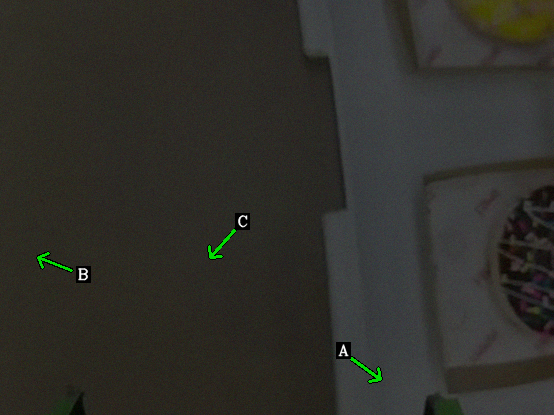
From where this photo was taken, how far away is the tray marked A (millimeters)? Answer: roughly 362 mm
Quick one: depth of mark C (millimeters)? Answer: roughly 377 mm
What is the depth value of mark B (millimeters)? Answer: roughly 374 mm
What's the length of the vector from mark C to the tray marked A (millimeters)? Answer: roughly 133 mm
